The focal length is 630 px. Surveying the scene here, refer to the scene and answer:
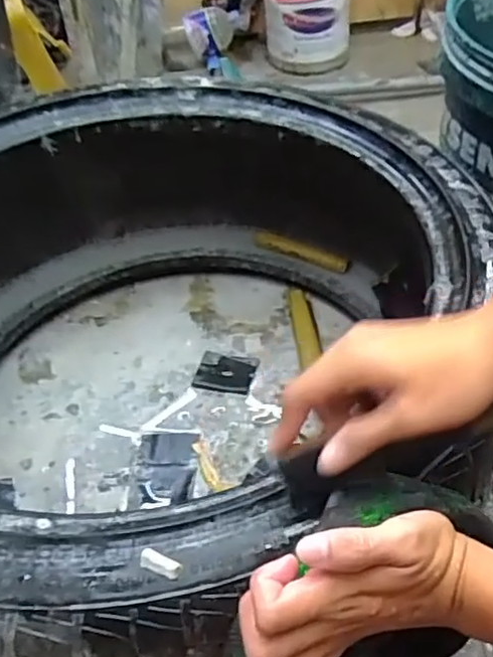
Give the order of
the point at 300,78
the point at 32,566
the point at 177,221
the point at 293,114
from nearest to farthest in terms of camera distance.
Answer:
the point at 32,566
the point at 293,114
the point at 177,221
the point at 300,78

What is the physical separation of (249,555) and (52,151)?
1.848 feet

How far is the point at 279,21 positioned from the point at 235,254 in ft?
1.983

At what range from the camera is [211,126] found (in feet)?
2.540

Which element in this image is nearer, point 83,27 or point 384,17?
point 83,27

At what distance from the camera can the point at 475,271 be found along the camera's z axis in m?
0.530

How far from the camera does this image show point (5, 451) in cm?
74.5

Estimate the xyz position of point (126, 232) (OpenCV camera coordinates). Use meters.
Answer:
(-0.166, -0.128, 0.953)

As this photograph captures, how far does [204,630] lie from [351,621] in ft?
0.323

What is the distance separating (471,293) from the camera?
0.511 metres

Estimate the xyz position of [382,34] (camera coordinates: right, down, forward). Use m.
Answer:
(0.307, -0.630, 1.479)

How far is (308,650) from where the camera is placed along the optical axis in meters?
0.300

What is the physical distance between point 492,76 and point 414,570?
1.670 ft

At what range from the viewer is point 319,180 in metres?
0.778

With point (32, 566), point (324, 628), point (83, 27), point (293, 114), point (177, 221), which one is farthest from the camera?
point (83, 27)

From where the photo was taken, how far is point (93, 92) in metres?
0.787

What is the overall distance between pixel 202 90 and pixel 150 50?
70.2 cm

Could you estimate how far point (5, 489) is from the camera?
70.4 centimetres

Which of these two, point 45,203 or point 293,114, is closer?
point 293,114

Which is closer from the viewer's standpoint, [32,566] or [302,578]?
[302,578]

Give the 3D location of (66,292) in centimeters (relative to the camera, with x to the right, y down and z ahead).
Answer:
(-23.4, -4.1, 88.4)

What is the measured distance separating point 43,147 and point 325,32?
757 millimetres

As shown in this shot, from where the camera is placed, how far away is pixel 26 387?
81.0cm
